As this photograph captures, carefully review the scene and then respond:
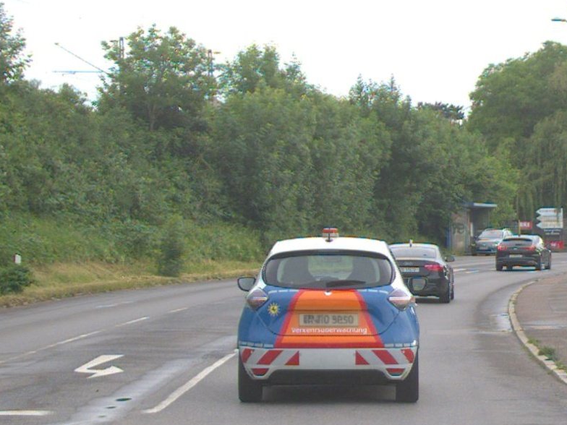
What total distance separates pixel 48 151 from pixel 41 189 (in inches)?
65.6

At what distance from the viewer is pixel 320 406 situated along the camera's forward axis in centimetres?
2381

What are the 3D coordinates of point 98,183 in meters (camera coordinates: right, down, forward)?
(-5.67, -0.86, 76.61)

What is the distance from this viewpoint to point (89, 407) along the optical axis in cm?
2378

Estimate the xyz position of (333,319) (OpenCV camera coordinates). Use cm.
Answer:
(45, 95, 2227)

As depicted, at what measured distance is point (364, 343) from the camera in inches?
874

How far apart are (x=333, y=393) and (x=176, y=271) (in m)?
56.5

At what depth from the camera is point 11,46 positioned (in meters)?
67.0

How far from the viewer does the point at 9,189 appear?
6293 cm

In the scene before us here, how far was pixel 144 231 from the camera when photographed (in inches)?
3041

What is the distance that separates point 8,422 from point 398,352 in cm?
353

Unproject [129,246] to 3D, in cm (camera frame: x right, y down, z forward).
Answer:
(-463, 103, 7459)

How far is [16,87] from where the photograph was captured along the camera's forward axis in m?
67.1

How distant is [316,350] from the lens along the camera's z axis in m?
22.2

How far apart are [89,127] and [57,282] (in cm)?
2182

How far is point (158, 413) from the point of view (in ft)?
73.5
